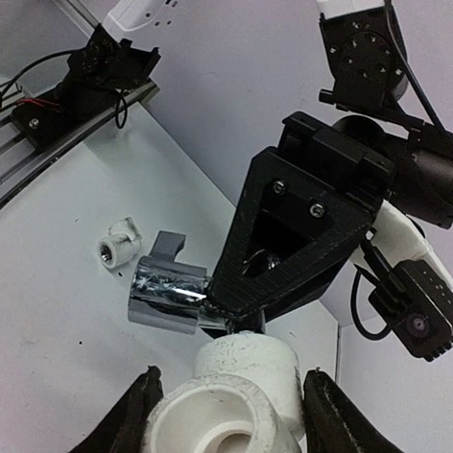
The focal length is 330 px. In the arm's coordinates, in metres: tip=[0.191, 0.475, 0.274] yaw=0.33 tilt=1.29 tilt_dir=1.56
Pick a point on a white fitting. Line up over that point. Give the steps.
White fitting: at (238, 396)
Going straight down, the gripper lands at: (238, 388)
Gap right in the image ≈ -0.015 m
Gap up in the image ≈ -0.006 m
Image right, in the arm's axes = (cos(yaw), sin(yaw)) = (cos(0.33), sin(0.33)) = (0.946, 0.324)
Image up, in the arm's axes = (-sin(yaw), cos(yaw)) = (-0.324, 0.946)
Move = gap right × image right + gap up × image up = -0.015 × (0.946, 0.324) + (-0.006) × (-0.324, 0.946) = (-0.012, -0.011) m
New position = tip + move = (0.191, 0.475) + (-0.012, -0.011) = (0.179, 0.464) m
Distance to move = √((-0.012)² + (-0.011)²) = 0.016 m
Already lined up (within 0.02 m)? 0.016 < 0.02, so yes
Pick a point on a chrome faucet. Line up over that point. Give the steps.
Chrome faucet: at (163, 298)
Going straight down, the gripper lands at: (238, 388)
Gap right in the image ≈ -0.011 m
Gap up in the image ≈ 0.036 m
Image right, in the arm's axes = (cos(yaw), sin(yaw)) = (cos(0.33), sin(0.33)) = (0.946, 0.324)
Image up, in the arm's axes = (-sin(yaw), cos(yaw)) = (-0.324, 0.946)
Move = gap right × image right + gap up × image up = -0.011 × (0.946, 0.324) + 0.036 × (-0.324, 0.946) = (-0.022, 0.030) m
New position = tip + move = (0.191, 0.475) + (-0.022, 0.030) = (0.169, 0.505) m
Distance to move = √((-0.022)² + 0.030²) = 0.037 m
Already lined up (within 0.02 m)? 0.037 ≥ 0.02, so no
